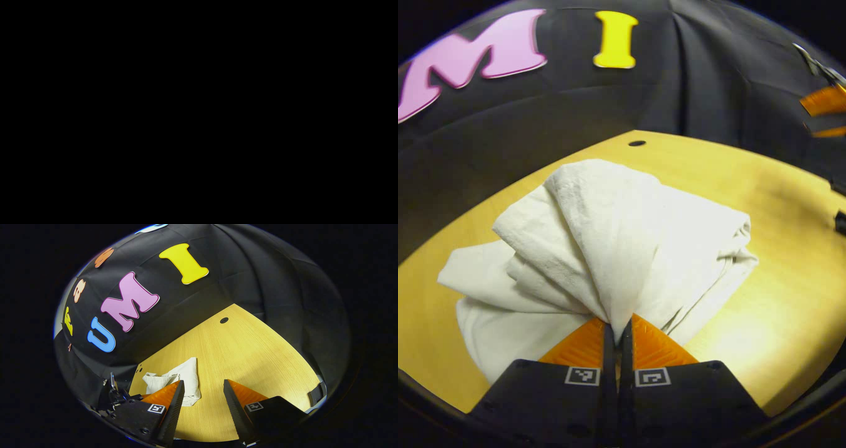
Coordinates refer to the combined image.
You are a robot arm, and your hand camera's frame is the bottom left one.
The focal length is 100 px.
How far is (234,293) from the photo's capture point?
0.663 m

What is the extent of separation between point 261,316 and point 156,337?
865 millimetres

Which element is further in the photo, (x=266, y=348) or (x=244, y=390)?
(x=266, y=348)

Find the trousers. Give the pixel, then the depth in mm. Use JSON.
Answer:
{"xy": [183, 376], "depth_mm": 384}

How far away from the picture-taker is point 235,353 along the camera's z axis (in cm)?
37.6

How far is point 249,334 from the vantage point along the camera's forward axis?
15.59 inches

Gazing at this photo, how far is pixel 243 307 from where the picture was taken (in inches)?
28.26

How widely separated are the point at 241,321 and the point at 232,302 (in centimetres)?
32.1

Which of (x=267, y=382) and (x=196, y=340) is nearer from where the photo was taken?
(x=267, y=382)

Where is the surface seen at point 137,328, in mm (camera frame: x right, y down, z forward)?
(-478, -85, 653)

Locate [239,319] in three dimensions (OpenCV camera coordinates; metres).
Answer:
(0.225, -0.120, 0.521)

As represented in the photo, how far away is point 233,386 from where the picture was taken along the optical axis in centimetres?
12.0

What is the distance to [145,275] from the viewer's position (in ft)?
1.419

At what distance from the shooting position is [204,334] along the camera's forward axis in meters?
0.626

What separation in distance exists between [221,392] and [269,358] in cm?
20.0

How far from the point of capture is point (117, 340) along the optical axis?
64.2cm

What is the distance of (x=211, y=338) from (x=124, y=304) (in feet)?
2.103

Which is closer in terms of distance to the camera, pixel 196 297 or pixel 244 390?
pixel 244 390
